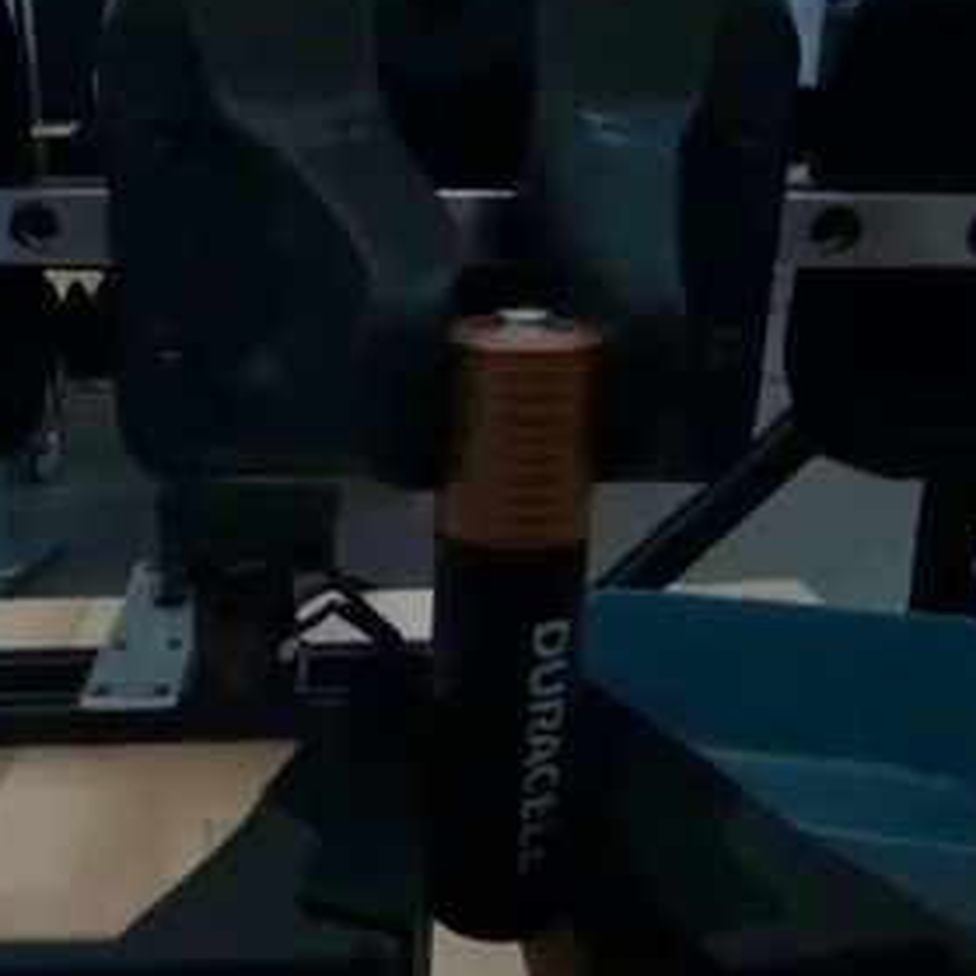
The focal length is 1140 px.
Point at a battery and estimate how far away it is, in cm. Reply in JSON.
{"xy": [526, 355], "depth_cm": 7.4}
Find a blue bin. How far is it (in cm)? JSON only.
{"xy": [897, 725], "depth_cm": 50.4}
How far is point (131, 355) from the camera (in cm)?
12.8
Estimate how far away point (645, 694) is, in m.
0.532
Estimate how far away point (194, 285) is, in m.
0.123
